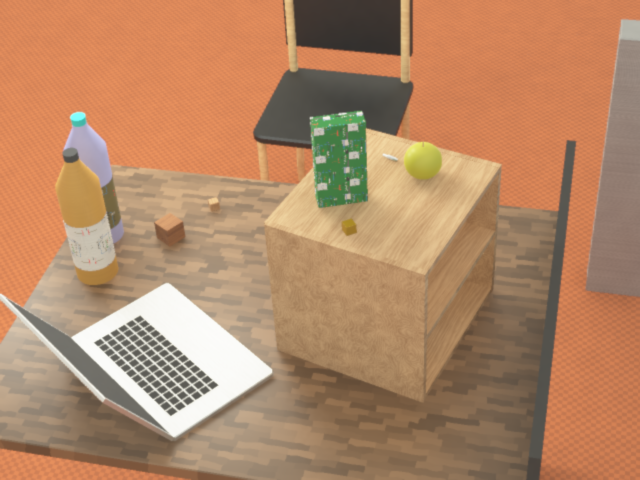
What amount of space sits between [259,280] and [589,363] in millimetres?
1360

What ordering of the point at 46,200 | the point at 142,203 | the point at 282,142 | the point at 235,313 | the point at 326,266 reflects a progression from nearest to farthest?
1. the point at 326,266
2. the point at 235,313
3. the point at 142,203
4. the point at 282,142
5. the point at 46,200

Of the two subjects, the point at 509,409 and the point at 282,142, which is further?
the point at 282,142

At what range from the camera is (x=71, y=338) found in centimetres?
222.7

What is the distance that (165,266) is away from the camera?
2.415 metres

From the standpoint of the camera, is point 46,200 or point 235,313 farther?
point 46,200

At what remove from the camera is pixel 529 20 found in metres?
4.886

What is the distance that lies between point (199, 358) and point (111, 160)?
2.191 meters

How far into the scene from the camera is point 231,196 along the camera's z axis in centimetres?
259.2

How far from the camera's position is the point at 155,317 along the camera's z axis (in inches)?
89.67

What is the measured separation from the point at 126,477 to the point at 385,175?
1.411 meters

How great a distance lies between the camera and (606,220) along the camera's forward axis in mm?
3373

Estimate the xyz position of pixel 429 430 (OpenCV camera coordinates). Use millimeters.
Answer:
(197, 342, 2034)

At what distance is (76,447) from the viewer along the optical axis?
2.044 m

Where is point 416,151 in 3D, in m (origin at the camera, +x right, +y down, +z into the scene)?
(0.174, -0.160, 2.049)

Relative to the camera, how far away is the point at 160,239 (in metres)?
2.479

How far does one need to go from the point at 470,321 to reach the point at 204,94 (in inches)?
100.99
